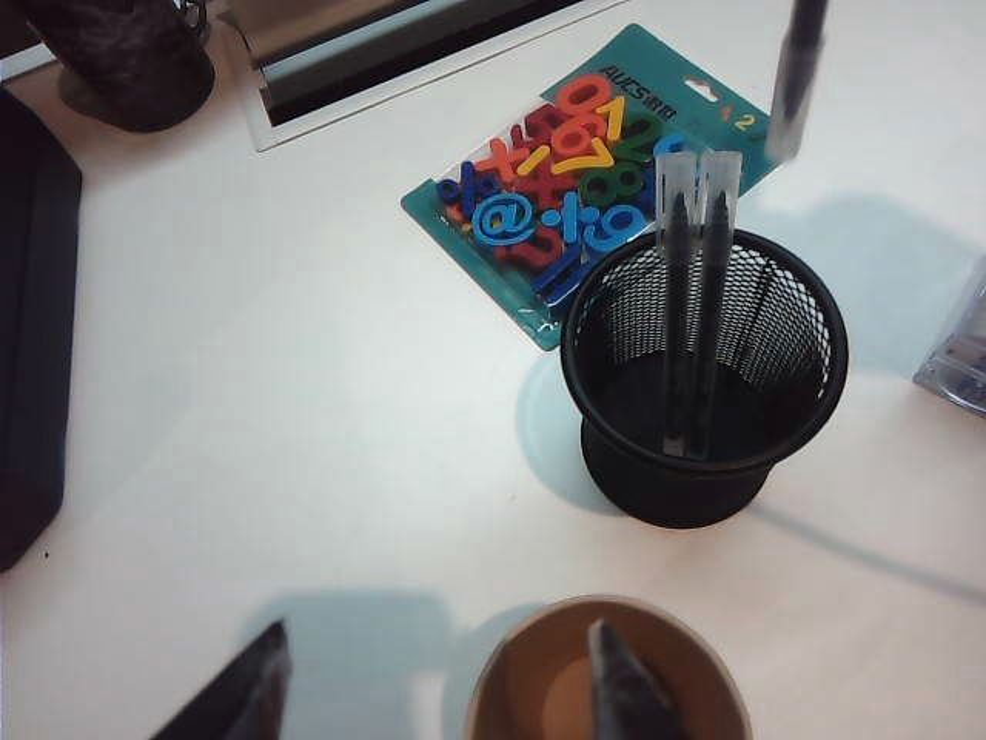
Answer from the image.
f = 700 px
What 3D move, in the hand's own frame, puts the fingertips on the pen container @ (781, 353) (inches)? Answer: right: 4.4 inches / down: 1.7 inches / forward: 6.8 inches
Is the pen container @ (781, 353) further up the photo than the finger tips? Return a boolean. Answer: true
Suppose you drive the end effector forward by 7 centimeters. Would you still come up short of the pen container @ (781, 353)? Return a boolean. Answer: true
